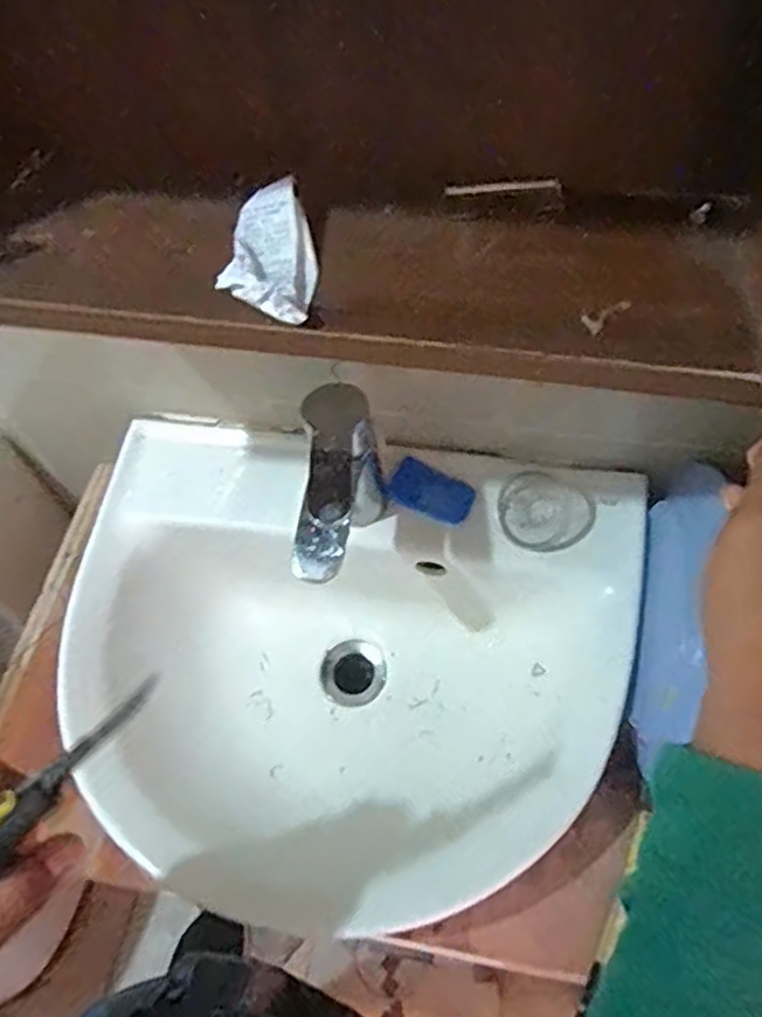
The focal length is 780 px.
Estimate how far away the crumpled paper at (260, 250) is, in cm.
40.2
